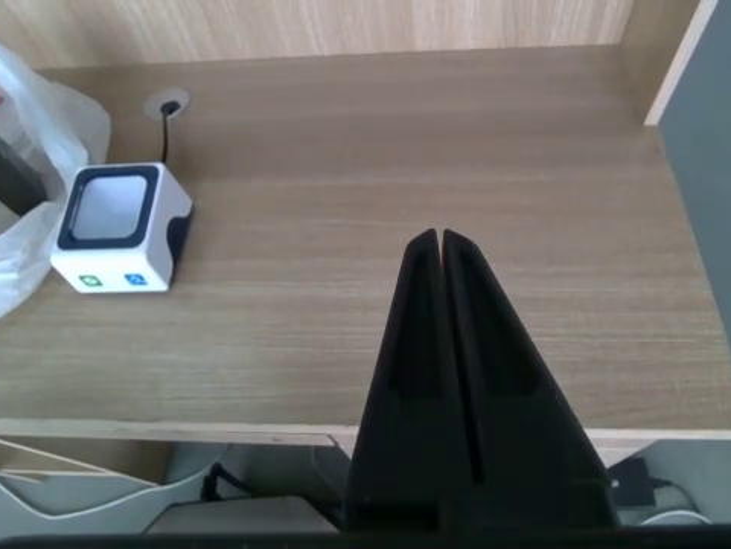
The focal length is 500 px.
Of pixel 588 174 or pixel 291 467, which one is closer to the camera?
pixel 588 174

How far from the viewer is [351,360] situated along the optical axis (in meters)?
0.435

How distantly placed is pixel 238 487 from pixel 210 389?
71.4 centimetres

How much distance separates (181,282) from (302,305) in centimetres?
12.3

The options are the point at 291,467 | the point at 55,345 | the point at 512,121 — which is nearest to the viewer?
the point at 55,345

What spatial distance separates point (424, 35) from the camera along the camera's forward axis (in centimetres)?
61.1

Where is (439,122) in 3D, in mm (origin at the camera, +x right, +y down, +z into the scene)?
(86, -176, 574)

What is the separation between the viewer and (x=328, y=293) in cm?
47.1

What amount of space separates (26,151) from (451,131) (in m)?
0.490

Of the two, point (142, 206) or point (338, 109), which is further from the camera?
point (338, 109)

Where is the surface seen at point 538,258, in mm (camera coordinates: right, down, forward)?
(167, -16, 472)

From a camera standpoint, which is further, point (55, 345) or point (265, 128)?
point (265, 128)

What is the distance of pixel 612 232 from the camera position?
0.480 m

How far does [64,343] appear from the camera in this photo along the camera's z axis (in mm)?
470

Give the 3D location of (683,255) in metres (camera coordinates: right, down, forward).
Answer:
(0.306, -0.018, 0.460)

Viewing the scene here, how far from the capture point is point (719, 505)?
97.8 centimetres

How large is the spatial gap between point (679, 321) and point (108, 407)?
504 millimetres

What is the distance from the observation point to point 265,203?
535 mm

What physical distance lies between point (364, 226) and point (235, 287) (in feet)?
0.458

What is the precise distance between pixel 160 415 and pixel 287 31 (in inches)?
18.33

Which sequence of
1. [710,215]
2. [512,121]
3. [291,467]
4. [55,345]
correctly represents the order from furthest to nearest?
[710,215]
[291,467]
[512,121]
[55,345]

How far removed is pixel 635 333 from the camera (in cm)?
42.9

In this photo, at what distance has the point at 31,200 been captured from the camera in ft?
1.866
